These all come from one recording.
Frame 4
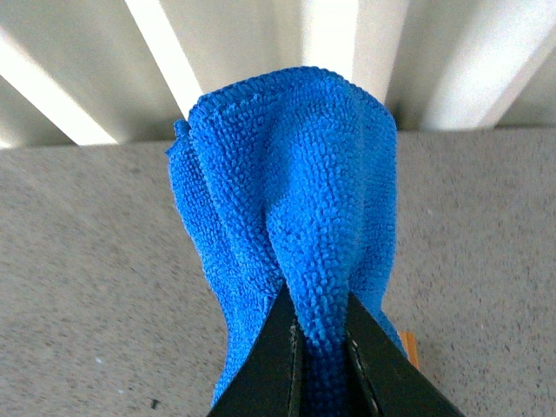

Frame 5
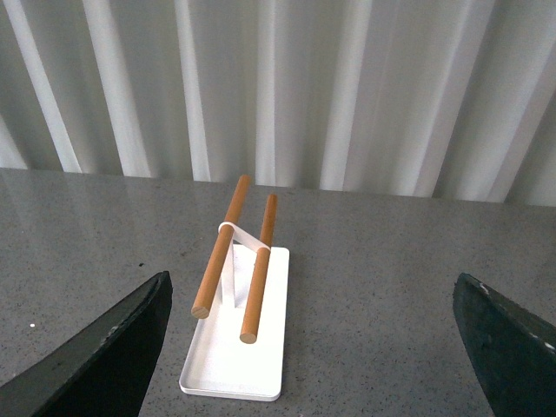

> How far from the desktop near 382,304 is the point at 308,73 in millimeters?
Around 414 millimetres, point to point.
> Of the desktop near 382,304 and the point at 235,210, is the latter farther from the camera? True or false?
False.
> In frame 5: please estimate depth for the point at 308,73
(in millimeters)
I'd estimate 619 millimetres.
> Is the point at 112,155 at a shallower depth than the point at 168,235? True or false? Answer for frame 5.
False.
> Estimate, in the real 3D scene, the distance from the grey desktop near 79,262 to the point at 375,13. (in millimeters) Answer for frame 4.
Best guess: 358 millimetres.
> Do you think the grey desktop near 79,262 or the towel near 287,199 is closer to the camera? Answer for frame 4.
The towel, it seems.
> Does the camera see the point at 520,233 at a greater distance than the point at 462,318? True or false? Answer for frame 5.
True.
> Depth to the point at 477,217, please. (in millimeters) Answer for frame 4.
Estimated at 340 millimetres.
